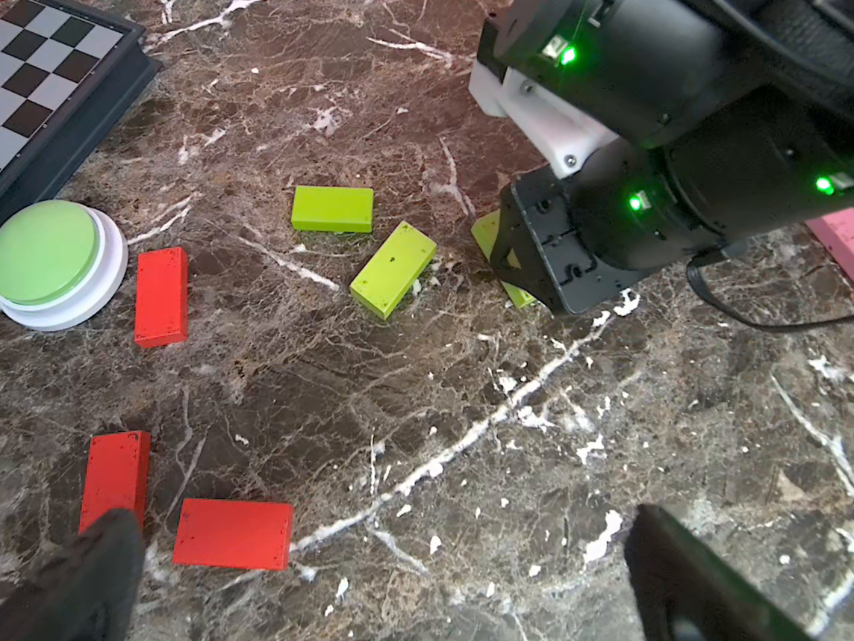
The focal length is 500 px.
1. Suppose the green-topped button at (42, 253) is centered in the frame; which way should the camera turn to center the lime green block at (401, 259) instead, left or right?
right
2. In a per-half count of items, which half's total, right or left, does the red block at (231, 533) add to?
left
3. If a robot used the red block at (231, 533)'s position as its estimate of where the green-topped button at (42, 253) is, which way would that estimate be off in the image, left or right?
right
